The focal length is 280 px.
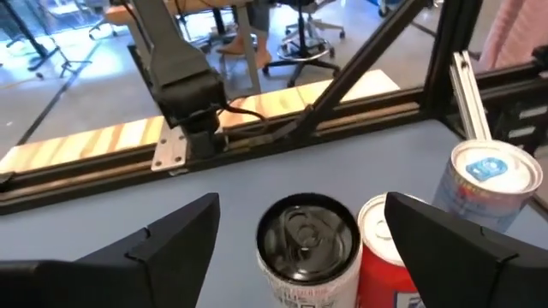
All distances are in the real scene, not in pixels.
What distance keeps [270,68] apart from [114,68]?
6.364 feet

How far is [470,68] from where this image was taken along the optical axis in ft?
1.189

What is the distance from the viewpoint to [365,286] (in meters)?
0.177

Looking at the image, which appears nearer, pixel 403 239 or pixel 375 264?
pixel 403 239

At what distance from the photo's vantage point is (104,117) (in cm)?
233.5

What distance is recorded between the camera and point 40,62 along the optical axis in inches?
136.91

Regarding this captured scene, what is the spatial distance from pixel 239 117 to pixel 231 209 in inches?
7.29

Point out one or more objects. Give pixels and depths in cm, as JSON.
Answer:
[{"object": "red can", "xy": [386, 256], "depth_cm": 16.0}, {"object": "silver can", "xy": [309, 248], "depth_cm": 13.8}, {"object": "white can", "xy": [484, 185], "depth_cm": 17.4}]

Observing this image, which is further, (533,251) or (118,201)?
(118,201)

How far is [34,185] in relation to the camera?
1.418 ft

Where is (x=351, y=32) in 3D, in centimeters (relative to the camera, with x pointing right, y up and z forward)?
(80.5, 132.8, 295.5)

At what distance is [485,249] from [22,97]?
395.8 cm

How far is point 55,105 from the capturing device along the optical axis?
104.09 inches

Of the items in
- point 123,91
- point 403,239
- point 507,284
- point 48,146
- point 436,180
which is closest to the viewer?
point 507,284

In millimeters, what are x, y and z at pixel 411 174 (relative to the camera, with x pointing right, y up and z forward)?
(178, -24, 363)

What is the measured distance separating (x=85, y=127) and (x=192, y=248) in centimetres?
268.6

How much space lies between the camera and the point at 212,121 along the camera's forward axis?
37.7 cm

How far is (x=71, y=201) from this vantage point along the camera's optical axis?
1.337 ft
